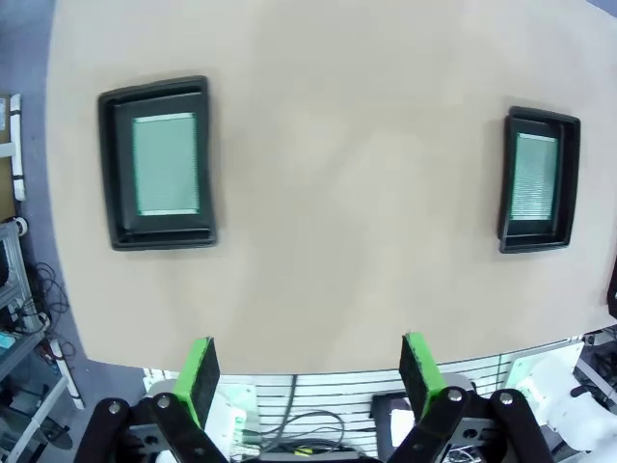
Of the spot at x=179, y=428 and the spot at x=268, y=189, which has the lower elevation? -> the spot at x=268, y=189
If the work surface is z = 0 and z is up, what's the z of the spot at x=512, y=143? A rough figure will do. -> approximately 20 mm
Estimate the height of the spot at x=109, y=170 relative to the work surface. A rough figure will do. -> approximately 28 mm
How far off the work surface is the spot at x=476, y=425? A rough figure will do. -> approximately 338 mm
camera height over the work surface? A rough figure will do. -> approximately 401 mm
